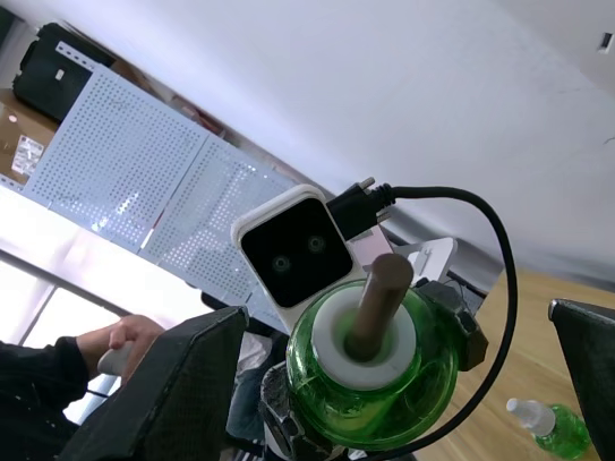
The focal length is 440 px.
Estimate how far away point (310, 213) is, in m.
0.213
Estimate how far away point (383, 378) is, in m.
0.105
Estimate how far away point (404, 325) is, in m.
0.108
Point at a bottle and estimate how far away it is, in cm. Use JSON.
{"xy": [560, 430], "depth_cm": 44.3}
